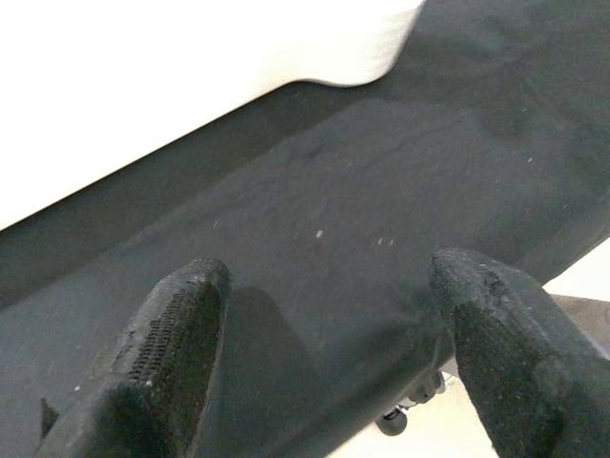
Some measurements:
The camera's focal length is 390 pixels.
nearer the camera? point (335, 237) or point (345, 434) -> Point (345, 434).
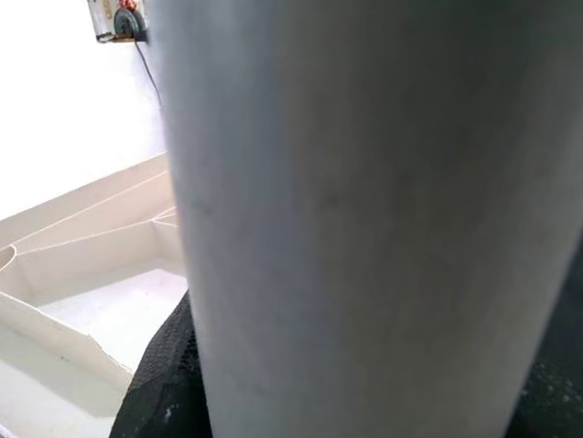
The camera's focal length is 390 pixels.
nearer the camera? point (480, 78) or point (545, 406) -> Point (480, 78).
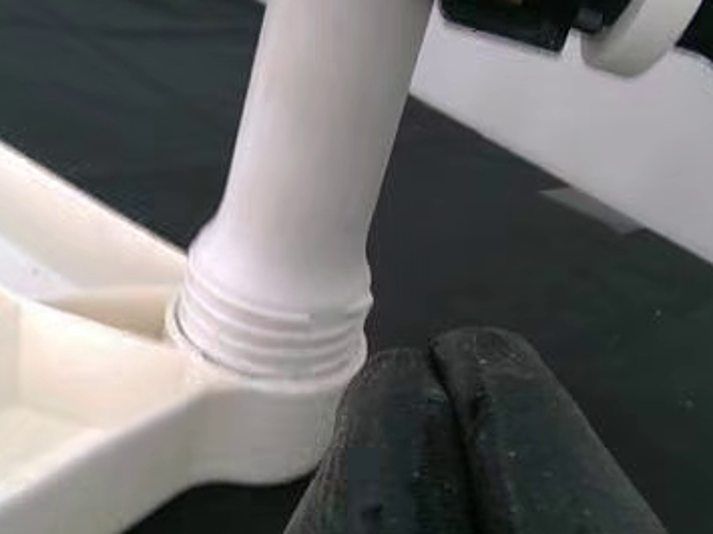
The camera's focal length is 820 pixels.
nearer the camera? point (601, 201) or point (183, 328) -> Point (183, 328).
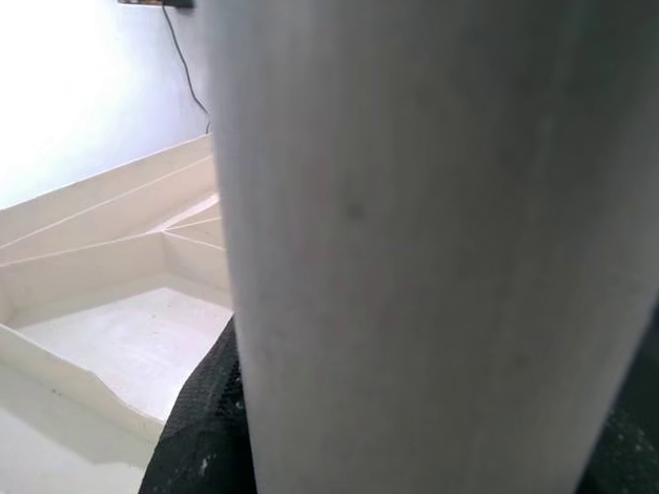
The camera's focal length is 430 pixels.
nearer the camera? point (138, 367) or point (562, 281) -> Point (562, 281).
